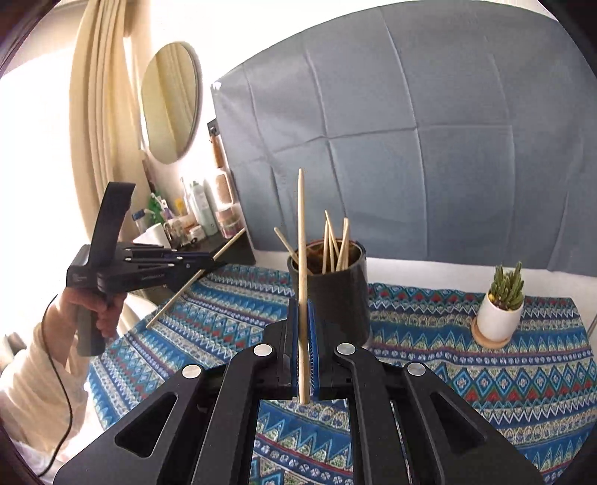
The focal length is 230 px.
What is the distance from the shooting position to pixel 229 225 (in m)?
0.793

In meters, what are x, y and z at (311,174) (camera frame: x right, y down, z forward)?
(0.035, -0.189, 0.566)

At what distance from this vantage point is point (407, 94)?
34.8 centimetres

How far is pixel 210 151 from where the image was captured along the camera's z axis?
2.423ft

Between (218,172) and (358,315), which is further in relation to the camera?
(218,172)

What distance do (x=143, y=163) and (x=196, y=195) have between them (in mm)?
570

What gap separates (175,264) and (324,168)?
0.426 m

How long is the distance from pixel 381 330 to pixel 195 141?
0.874 metres

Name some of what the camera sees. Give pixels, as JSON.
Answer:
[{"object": "round mirror", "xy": [170, 101]}]

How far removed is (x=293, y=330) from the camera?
0.094 m

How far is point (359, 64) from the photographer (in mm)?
364

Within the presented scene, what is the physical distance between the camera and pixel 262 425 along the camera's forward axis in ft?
0.796

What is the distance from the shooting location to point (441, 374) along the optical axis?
0.783ft

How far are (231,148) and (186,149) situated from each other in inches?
11.55

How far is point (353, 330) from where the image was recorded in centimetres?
30.7

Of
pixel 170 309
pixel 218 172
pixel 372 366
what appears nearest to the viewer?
pixel 372 366

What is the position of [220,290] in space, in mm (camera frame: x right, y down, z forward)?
(-216, 116, 613)

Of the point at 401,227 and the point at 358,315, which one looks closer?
the point at 358,315
